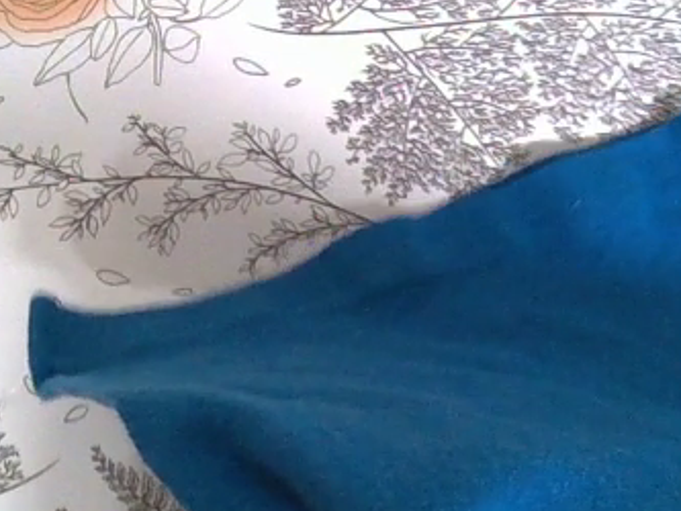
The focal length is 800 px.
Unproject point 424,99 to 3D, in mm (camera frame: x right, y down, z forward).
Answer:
(22, -39, 209)

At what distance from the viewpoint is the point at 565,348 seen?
0.180m

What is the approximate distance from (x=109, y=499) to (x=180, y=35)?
0.118m

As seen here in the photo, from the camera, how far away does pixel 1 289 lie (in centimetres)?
20.0

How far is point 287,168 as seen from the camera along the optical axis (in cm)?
20.6

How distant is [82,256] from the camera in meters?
0.202

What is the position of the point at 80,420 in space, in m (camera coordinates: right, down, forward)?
(-0.066, 0.042, 0.198)

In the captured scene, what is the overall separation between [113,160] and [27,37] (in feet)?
0.121

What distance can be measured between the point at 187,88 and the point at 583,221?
0.104 metres

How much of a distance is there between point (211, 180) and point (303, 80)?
0.113 ft

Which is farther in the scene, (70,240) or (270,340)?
(70,240)

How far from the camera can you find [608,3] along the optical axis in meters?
0.213

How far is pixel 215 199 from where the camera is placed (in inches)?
8.05

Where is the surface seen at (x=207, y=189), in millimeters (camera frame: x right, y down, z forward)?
(-33, -16, 205)

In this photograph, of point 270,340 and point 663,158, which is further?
point 663,158

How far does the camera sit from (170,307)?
7.80 inches

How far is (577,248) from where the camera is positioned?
0.640ft

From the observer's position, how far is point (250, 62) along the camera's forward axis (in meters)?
0.208

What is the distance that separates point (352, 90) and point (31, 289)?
0.095 metres

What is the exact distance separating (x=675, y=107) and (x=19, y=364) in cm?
18.1
